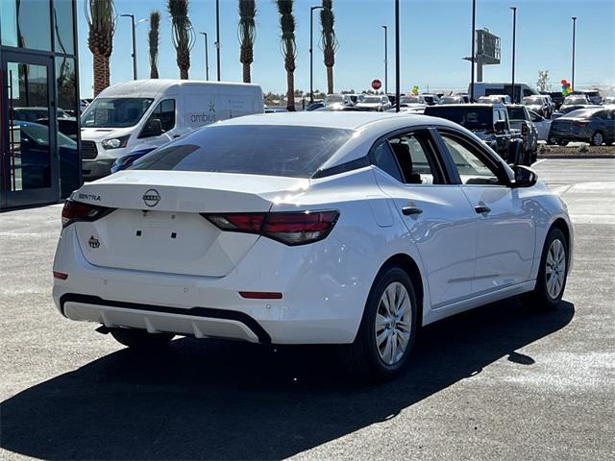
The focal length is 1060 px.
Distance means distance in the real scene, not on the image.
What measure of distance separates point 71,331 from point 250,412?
7.94 feet

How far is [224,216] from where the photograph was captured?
5414 millimetres

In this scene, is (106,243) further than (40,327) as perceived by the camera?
No

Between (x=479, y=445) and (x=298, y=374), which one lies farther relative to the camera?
(x=298, y=374)

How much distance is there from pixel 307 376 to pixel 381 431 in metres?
1.14

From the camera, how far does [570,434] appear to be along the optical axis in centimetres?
501

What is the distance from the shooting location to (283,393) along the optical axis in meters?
5.79

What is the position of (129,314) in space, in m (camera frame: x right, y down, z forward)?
(-0.95, 0.45, 5.62)

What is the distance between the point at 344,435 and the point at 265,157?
1.82 meters

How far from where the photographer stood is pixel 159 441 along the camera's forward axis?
4918mm

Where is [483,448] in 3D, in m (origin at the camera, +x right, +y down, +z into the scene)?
(0.80, 0.99, 4.80)

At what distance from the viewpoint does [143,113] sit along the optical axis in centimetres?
2200

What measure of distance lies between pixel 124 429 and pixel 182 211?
1.15 meters

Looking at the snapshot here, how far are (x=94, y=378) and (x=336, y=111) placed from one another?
2496mm

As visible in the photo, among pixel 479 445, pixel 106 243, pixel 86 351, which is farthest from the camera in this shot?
pixel 86 351

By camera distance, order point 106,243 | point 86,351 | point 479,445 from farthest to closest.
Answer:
point 86,351 > point 106,243 > point 479,445

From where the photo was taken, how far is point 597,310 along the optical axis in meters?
8.15

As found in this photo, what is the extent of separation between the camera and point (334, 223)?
18.2 ft

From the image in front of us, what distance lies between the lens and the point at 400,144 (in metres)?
6.58

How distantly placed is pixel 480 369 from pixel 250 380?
1.40 meters

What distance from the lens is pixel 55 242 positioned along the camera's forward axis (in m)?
12.4

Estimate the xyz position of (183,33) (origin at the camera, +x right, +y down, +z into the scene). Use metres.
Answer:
(-6.95, -11.03, 59.06)
